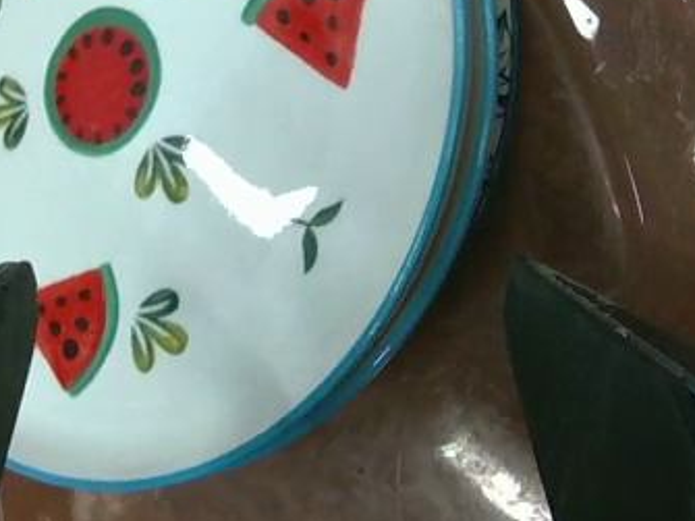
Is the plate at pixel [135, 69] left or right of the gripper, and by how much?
Best guess: 3.6 centimetres to the left.
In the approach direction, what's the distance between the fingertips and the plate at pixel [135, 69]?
8.4 centimetres.
